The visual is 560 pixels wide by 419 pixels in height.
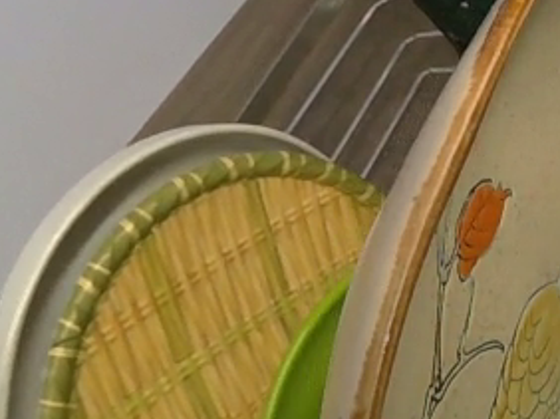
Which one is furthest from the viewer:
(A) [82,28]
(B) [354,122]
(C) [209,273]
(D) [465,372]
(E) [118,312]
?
(A) [82,28]

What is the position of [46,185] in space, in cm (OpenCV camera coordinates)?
(-18.8, -1.9, 64.1)

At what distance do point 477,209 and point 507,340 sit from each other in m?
0.028

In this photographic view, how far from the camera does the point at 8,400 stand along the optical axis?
0.765 ft

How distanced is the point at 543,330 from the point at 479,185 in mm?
43

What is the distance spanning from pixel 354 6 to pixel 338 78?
3.55 inches

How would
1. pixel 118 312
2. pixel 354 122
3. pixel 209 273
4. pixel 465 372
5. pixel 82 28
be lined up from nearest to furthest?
pixel 465 372 < pixel 118 312 < pixel 209 273 < pixel 354 122 < pixel 82 28

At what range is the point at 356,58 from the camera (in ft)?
1.928

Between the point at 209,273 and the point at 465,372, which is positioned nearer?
the point at 465,372

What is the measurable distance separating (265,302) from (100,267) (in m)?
0.065

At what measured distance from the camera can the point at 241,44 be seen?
699 millimetres

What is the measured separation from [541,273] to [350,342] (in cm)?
8.4

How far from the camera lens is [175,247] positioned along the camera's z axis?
25.6 centimetres

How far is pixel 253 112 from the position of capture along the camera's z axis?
61.5 centimetres

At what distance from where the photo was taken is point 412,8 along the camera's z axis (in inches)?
23.34

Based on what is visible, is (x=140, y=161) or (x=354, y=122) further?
(x=354, y=122)

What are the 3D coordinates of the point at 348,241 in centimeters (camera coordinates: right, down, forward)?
(2.7, 1.2, 30.1)

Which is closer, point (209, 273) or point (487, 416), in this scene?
point (487, 416)

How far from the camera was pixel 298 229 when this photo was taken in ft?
0.942

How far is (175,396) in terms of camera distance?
0.257m

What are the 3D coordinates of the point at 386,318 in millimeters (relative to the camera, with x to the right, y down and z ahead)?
(12, 12, 84)

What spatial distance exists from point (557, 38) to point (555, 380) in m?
0.072

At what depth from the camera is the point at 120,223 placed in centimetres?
24.6
